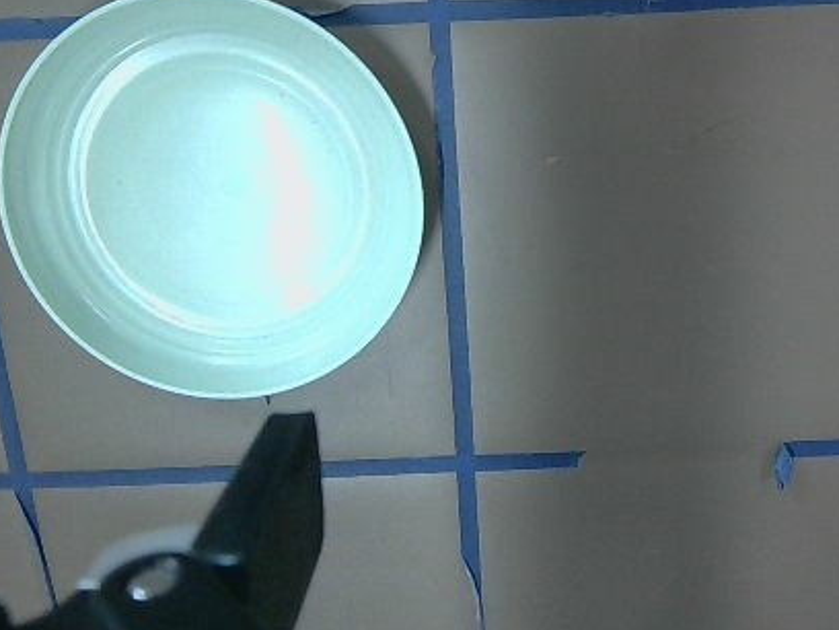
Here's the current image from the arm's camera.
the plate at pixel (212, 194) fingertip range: 35 cm
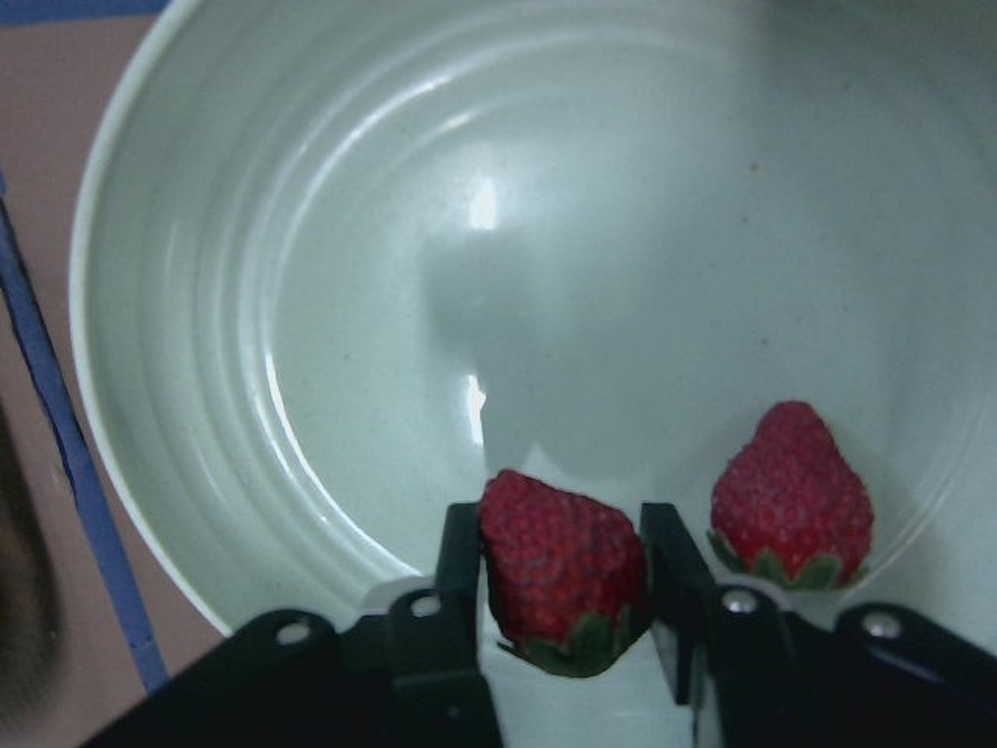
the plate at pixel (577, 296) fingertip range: 6 cm
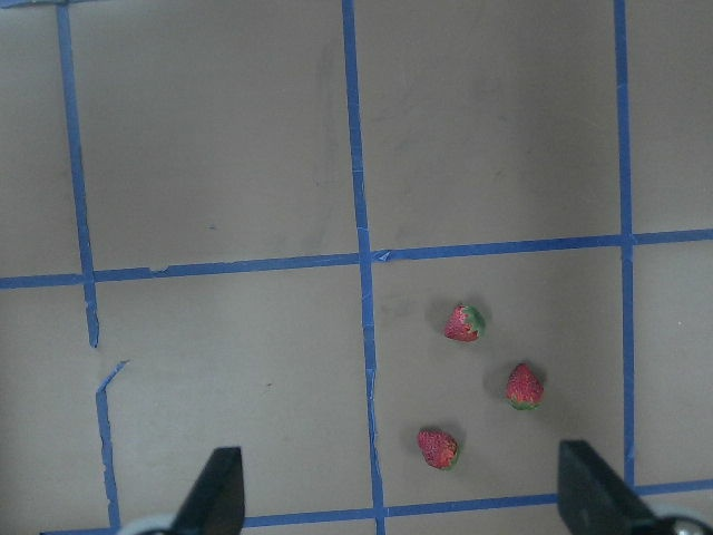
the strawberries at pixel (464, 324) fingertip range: 29 cm
